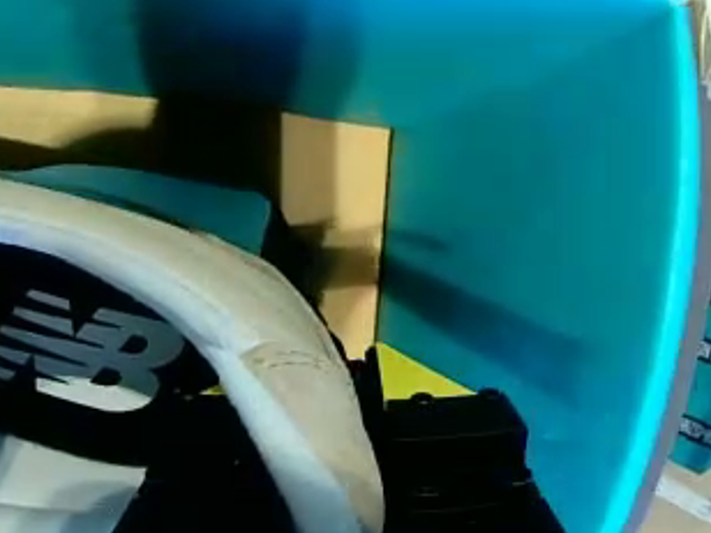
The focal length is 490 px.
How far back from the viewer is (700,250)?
1.060 ft

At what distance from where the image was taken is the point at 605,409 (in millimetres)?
97

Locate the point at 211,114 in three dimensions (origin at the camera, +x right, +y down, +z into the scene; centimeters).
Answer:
(-5.4, -5.6, 17.0)

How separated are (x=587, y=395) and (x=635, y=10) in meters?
0.09

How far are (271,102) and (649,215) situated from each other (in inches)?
5.19

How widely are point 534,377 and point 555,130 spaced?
6.4 cm

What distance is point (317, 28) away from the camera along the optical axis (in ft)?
0.32

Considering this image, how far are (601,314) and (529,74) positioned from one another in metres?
0.06

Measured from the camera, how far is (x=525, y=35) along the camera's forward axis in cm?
9.4

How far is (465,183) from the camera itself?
0.15 m

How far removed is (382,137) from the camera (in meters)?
0.20

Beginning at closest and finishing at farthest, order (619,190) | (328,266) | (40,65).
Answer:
1. (619,190)
2. (40,65)
3. (328,266)

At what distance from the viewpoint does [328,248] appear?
19.8 centimetres

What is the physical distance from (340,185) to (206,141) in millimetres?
56

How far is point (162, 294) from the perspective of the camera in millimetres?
74

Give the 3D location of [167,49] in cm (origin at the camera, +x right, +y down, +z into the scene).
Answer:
(-5.0, -5.5, 11.2)

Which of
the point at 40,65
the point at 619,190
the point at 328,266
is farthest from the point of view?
the point at 328,266

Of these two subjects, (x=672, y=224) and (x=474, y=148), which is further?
(x=474, y=148)

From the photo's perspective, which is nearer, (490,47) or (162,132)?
(490,47)

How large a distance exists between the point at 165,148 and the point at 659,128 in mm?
159

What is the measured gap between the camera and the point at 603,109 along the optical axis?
0.09m

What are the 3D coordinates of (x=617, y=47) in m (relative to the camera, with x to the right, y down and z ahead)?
(0.057, -0.044, 0.085)

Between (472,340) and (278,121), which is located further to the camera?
(278,121)
